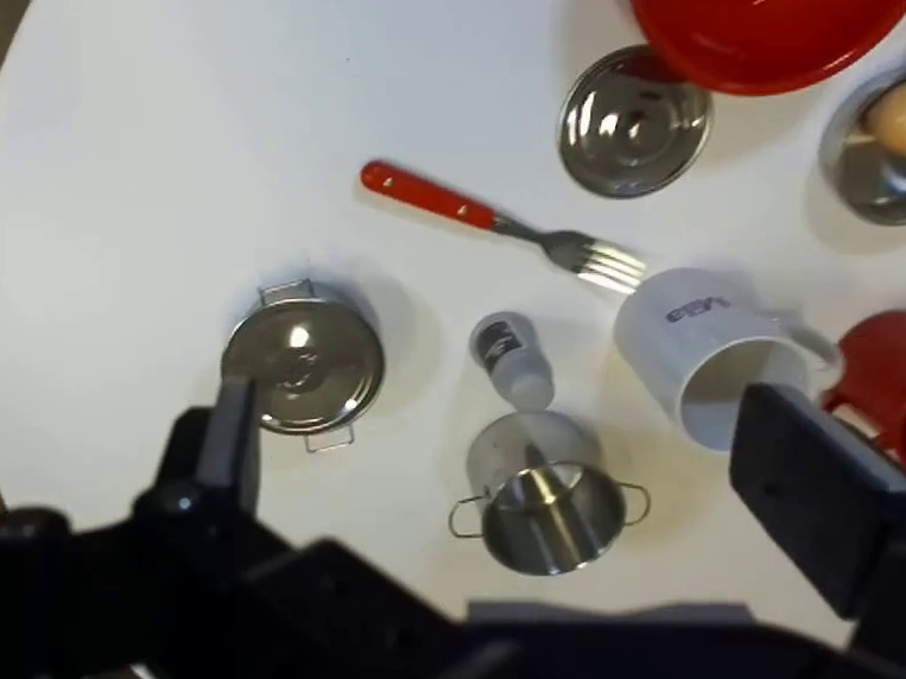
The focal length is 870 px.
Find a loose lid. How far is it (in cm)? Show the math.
Location: (633, 124)
Endpoints: (573, 85), (685, 170)
Size in pixels = sqrt((685 - 573)**2 + (170 - 85)**2) = 141 px
Real size ~ 9.0 cm
Distance from the camera = focal length * real size / size in pixels = 870 * 9.0 / 141 = 55.5 cm
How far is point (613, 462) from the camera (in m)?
0.641
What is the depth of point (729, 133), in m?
0.536
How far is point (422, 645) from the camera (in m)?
0.084
